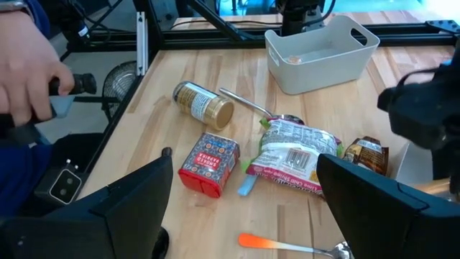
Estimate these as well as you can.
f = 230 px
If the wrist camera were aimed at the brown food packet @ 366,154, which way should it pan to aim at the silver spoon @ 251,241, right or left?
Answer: left
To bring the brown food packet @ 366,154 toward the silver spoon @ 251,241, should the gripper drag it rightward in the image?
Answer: no
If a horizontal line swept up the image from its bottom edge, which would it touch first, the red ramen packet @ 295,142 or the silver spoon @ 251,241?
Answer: the silver spoon
